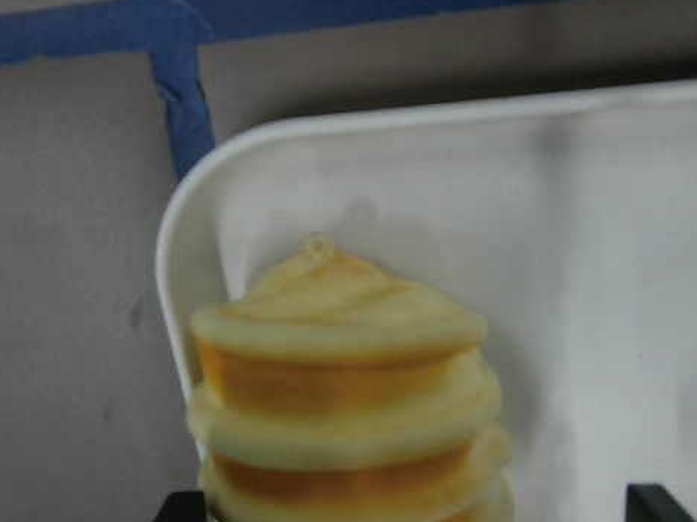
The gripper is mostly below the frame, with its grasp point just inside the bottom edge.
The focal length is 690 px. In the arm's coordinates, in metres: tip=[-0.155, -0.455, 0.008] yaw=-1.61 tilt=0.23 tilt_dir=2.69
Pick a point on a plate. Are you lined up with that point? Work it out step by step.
Plate: at (635, 233)
Where the gripper would land: (411, 503)
Gap right in the picture ≈ 0.047 m
Gap up in the picture ≈ 0.063 m
Picture right, in the arm's axes = (cos(yaw), sin(yaw)) = (cos(-1.61), sin(-1.61)) = (-0.039, -0.999)
Picture up, in the arm's axes = (-sin(yaw), cos(yaw)) = (0.999, -0.039)
Move = gap right × picture right + gap up × picture up = 0.047 × (-0.039, -0.999) + 0.063 × (0.999, -0.039) = (0.061, -0.049) m
Goal = tip + move = (-0.155, -0.455) + (0.061, -0.049) = (-0.094, -0.504) m
Length of the move = √(0.061² + (-0.049)²) = 0.078 m
Lined up (within 0.02 m)? 0.078 ≥ 0.02, so no
